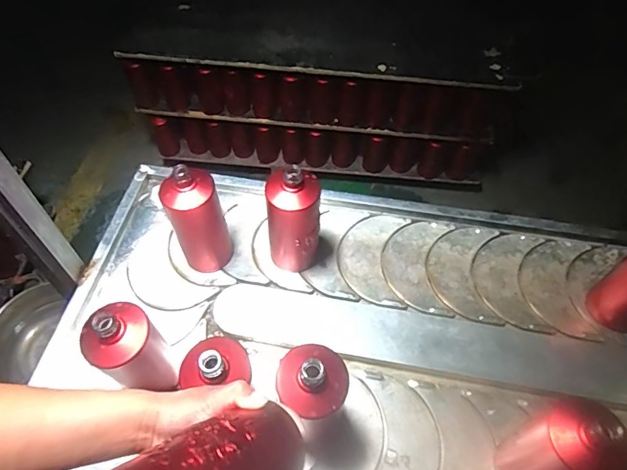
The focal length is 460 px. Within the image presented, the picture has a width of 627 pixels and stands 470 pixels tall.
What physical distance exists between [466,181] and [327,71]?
702 mm

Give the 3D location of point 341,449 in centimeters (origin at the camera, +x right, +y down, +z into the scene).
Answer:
(3.7, 28.6, 63.5)

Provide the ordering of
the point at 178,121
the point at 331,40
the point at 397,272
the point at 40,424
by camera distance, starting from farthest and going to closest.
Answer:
the point at 178,121 > the point at 331,40 > the point at 397,272 > the point at 40,424

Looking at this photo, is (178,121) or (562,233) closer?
(562,233)

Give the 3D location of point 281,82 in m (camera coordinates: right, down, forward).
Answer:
(-0.093, -0.452, 1.343)

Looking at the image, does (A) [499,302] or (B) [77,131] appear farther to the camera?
(B) [77,131]

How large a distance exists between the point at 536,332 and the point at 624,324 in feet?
0.41

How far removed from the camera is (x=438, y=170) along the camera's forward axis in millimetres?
1661

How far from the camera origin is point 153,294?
0.76 metres

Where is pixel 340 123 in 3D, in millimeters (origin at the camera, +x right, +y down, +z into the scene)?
(86, -359, 1479)

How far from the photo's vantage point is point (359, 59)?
1436 mm

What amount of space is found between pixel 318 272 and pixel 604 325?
45.1 cm

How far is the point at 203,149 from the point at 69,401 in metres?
1.36

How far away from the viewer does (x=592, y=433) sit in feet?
1.59

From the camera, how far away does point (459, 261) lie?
2.646 feet

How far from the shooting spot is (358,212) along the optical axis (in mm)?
848

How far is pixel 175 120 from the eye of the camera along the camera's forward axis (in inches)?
61.42

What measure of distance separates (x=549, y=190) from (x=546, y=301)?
107.7 cm

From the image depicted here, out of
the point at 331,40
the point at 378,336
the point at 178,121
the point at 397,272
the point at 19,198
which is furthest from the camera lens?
the point at 178,121

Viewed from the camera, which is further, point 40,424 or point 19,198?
point 19,198

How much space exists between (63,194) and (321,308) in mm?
1325

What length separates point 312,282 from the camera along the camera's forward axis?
0.78m

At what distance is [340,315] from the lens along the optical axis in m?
0.74
